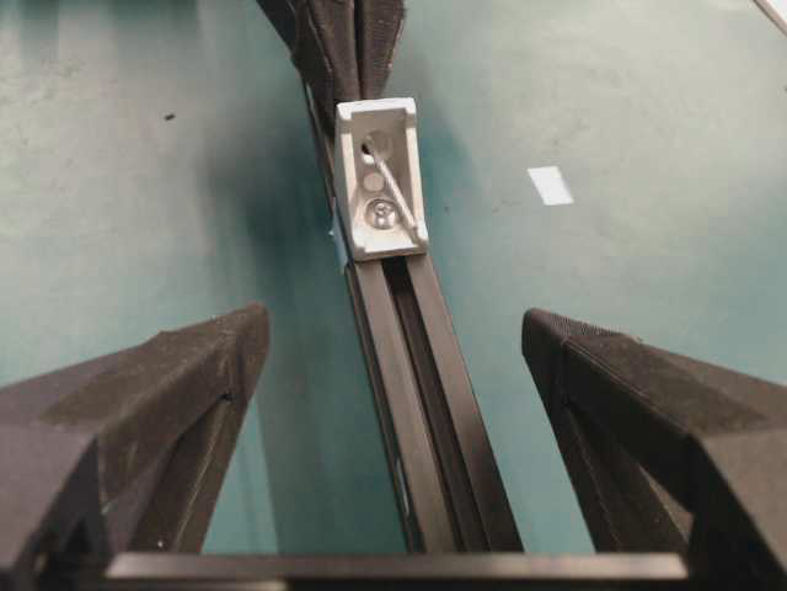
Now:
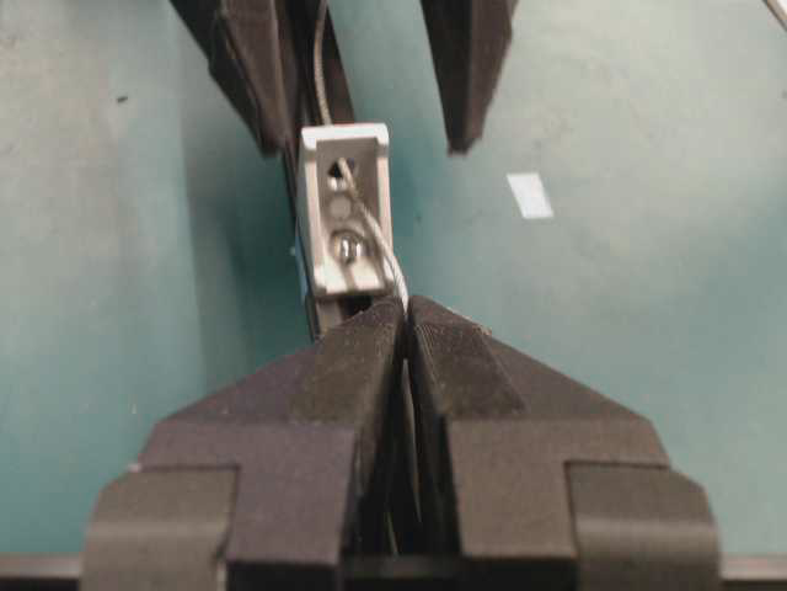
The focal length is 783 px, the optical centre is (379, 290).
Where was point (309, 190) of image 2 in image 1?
[346, 159]
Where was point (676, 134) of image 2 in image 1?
[686, 127]
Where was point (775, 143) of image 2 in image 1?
[782, 131]
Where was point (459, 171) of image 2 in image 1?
[483, 167]
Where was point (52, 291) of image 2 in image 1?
[112, 282]
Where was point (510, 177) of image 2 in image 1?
[531, 171]
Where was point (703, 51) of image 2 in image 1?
[707, 54]
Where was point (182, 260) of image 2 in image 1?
[230, 252]
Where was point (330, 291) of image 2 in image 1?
[369, 250]
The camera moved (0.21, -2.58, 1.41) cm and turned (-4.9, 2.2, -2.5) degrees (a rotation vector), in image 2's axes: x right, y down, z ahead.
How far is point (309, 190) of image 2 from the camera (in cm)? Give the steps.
In image 1: (346, 159)
Lens distortion: small
Corrected for the turn = (346, 159) rotated by (4.9, -2.2, 2.5) degrees = (322, 87)
Shift in y = 87 - 190 = -103 px
Pixels from centre = 87 - 290 = -203 px
Depth = (focal length * move down - pixels from centre * move ahead) / shift = (783 * (-2.58) - (-203) * 1.41) / (-103) = (-2020.14 - (-286.23)) / (-103) = -1733.91 / (-103) = 16.8 cm
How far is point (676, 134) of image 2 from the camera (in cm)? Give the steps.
In image 1: (686, 127)
Lens distortion: small
Corrected for the turn = (686, 127) rotated by (4.9, -2.2, 2.5) degrees = (666, 72)
Shift in y = 72 - 134 = -62 px
Pixels from centre = 72 - 290 = -218 px
Depth = (focal length * move down - pixels from centre * move ahead) / shift = (783 * (-2.58) - (-218) * 1.41) / (-62) = (-2020.14 - (-307.38)) / (-62) = -1712.76 / (-62) = 27.6 cm
